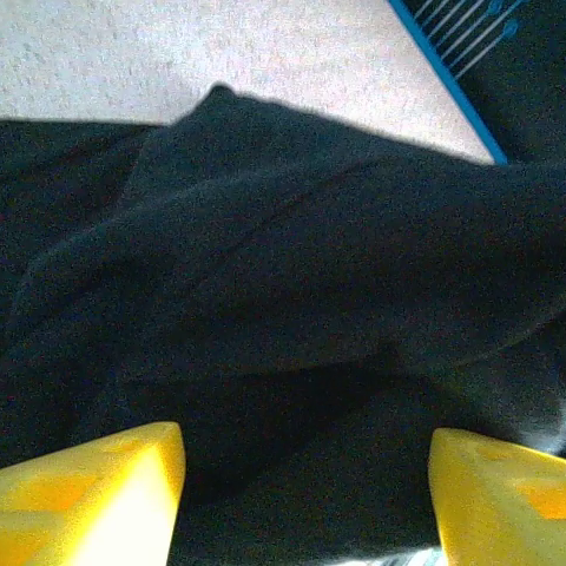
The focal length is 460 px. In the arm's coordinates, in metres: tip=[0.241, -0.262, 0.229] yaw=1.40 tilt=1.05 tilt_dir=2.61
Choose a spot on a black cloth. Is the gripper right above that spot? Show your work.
Black cloth: at (245, 271)
Spot straight below the gripper: (253, 461)
Offset right in the picture ≈ -0.016 m
Offset up in the picture ≈ 0.036 m
Picture right, in the arm's axes = (cos(yaw), sin(yaw)) = (cos(1.40), sin(1.40)) = (0.170, 0.985)
Picture up, in the arm's axes = (-sin(yaw), cos(yaw)) = (-0.985, 0.170)
Move = offset right × picture right + offset up × picture up = -0.016 × (0.170, 0.985) + 0.036 × (-0.985, 0.170) = (-0.038, -0.010) m
New position = tip + move = (0.241, -0.262) + (-0.038, -0.010) = (0.203, -0.272) m
Distance to move = √((-0.038)² + (-0.010)²) = 0.039 m
Lined up (within 0.02 m)? 0.039 ≥ 0.02, so no
